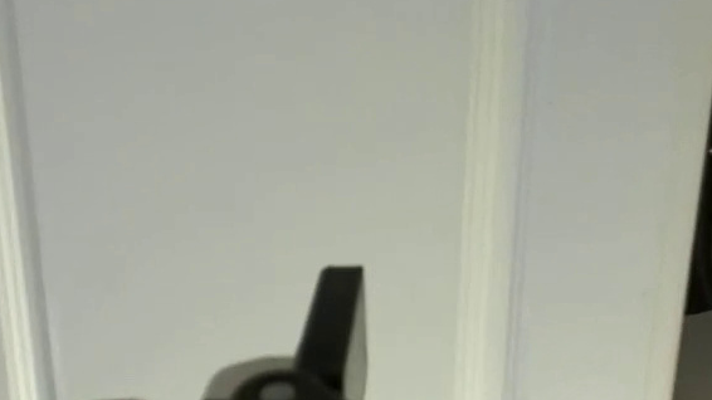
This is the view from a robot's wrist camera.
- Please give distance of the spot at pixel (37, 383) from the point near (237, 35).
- 21cm.
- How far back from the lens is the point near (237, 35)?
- 37cm.
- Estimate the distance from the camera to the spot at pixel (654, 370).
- 36cm.
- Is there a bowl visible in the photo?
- No, there is not.
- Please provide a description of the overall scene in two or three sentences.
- The view is filled mostly by a pale, flat panelled surface with raised vertical moulding, resembling a door. A dark, blurred object, which may be part of the gripper, rises from the bottom edge. A narrow dark area is visible along the right edge.
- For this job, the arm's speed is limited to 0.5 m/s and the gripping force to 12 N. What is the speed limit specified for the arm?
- 0.5 m/s
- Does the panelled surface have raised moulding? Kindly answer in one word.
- Yes
